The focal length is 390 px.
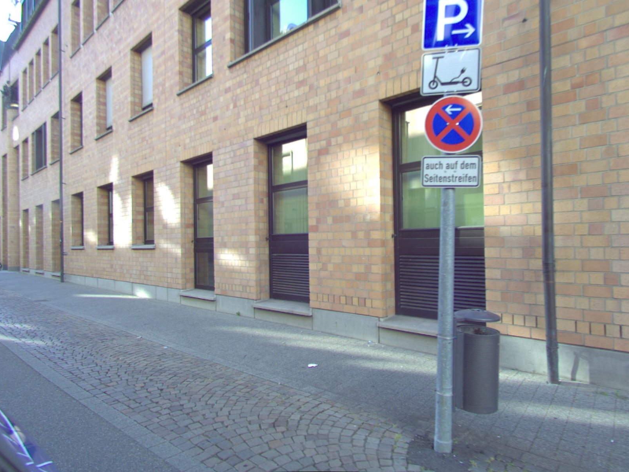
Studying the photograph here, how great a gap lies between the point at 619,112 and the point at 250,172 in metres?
5.89

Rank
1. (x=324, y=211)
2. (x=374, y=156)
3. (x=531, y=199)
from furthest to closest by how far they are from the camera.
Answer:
(x=324, y=211), (x=374, y=156), (x=531, y=199)

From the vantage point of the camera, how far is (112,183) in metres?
13.0

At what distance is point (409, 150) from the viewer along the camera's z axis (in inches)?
238

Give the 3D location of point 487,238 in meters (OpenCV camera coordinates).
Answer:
(2.22, 0.03, 5.00)

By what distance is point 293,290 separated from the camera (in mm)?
7575

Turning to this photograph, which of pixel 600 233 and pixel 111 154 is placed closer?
pixel 600 233

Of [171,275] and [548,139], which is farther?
[171,275]

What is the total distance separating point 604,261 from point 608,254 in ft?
0.28

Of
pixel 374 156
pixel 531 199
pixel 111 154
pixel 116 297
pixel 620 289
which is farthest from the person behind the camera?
pixel 111 154

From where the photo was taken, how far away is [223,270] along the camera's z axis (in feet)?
27.9

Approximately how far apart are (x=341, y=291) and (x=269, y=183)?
114 inches

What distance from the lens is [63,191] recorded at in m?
16.8

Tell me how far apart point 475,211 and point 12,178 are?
28.0 meters

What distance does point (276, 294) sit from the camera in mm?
7841

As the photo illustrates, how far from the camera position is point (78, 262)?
608 inches

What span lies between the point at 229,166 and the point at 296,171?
151 cm

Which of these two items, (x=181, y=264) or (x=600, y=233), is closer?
(x=600, y=233)

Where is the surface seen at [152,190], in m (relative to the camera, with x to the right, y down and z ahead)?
(-4.37, -1.20, 10.73)

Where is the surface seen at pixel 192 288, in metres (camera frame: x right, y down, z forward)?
(-3.09, 1.29, 10.03)

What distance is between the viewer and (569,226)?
4078mm

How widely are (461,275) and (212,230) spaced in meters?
6.43

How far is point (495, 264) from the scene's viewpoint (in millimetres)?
4593
